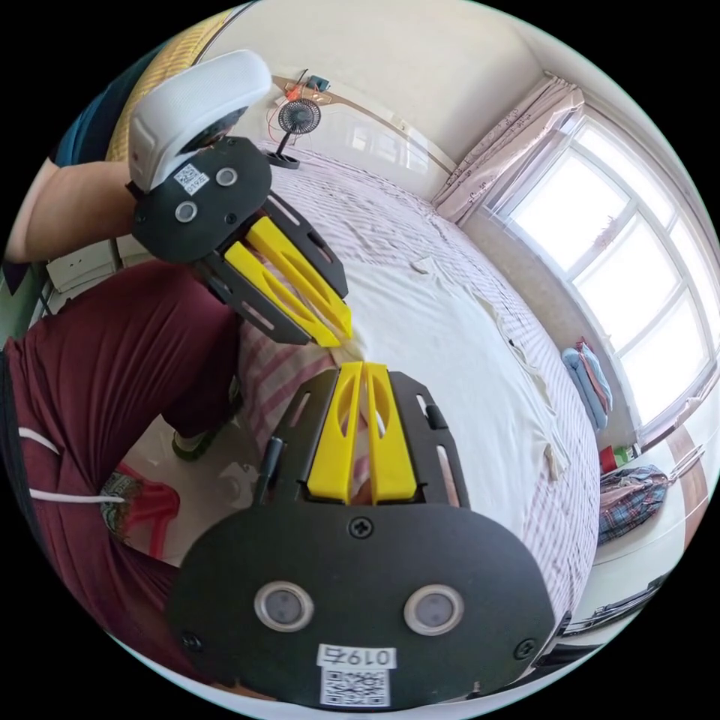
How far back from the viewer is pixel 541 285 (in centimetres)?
157.0

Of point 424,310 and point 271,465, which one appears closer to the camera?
point 271,465

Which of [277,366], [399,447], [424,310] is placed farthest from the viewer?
[424,310]

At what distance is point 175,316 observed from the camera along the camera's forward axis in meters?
0.200

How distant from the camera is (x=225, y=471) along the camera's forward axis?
0.621 meters

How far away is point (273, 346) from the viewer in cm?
26.4

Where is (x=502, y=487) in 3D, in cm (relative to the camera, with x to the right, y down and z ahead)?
(23.1, 19.9, 26.6)

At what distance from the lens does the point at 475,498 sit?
0.230m

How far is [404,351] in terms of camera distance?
319 mm

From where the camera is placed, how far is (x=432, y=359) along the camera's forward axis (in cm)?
34.6

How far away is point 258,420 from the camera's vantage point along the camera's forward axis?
1.052ft

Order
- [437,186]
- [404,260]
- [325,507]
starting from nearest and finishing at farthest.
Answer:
1. [325,507]
2. [404,260]
3. [437,186]

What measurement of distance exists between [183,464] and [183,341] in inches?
25.42

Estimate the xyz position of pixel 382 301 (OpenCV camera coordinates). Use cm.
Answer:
(3.8, -11.5, 36.9)

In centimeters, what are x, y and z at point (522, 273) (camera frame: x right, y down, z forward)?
(165.4, -95.0, 167.7)

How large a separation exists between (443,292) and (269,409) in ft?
1.755

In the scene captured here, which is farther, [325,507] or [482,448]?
[482,448]

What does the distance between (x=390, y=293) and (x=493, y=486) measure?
1.273 ft

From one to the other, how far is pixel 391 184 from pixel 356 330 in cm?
194.4

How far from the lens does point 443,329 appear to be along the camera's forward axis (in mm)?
430

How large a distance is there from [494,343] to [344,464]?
2.072 ft

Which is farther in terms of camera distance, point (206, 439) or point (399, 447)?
point (206, 439)

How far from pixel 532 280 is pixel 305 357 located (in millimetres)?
2418
